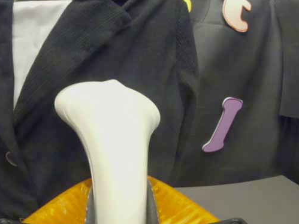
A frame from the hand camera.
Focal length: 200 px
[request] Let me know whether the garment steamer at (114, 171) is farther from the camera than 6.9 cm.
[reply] yep
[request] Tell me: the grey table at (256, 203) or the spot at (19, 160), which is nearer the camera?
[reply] the spot at (19, 160)
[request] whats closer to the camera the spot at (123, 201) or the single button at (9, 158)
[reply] the spot at (123, 201)
